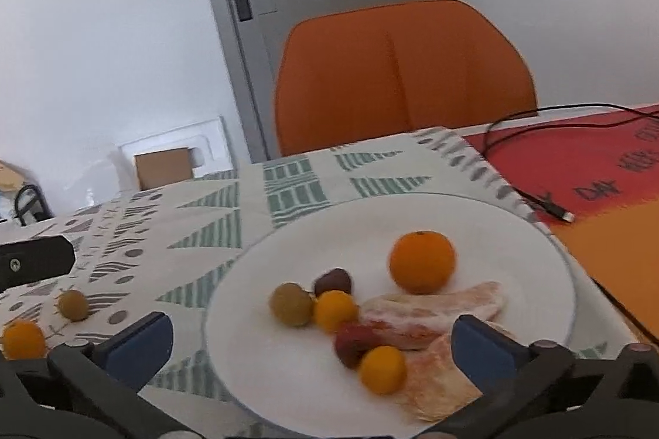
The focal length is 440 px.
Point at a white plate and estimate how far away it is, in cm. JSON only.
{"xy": [282, 373], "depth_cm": 22.5}
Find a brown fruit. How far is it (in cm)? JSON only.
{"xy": [337, 278], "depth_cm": 26.9}
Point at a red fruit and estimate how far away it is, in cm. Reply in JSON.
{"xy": [354, 342], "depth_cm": 22.1}
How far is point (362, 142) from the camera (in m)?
0.537
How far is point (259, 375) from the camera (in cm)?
21.4
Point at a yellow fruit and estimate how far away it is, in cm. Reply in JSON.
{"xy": [383, 371], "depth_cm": 19.9}
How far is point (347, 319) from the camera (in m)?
0.241
